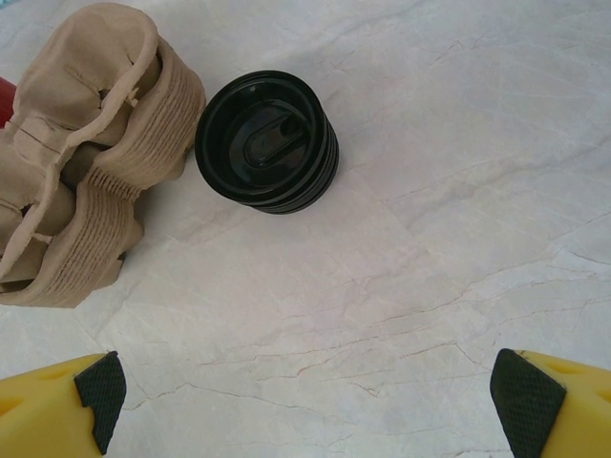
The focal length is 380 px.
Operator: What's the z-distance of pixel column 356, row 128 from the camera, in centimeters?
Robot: 30.1
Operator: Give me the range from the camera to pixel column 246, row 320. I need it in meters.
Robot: 0.291
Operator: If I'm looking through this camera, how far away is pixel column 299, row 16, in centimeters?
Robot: 33.8
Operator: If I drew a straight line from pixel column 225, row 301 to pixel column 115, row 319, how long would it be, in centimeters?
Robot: 10.3
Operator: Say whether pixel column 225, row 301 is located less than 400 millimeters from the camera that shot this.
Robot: Yes
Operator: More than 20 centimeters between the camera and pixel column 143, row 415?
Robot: Yes
